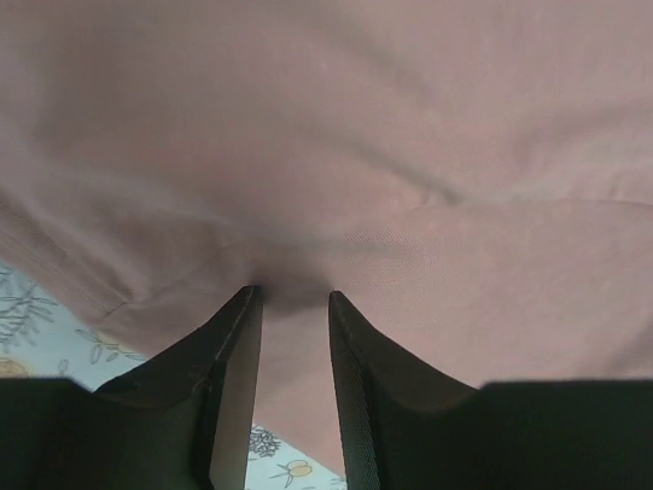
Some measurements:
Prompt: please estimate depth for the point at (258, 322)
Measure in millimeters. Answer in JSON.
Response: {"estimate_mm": 140}

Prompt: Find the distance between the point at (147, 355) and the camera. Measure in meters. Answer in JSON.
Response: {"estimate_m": 0.161}

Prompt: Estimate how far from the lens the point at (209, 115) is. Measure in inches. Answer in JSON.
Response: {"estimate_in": 4.6}

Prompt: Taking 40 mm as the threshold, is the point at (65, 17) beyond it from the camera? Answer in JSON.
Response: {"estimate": true}

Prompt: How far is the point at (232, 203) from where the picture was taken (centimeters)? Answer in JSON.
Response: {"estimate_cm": 13.1}

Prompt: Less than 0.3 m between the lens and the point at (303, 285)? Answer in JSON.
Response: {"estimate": true}

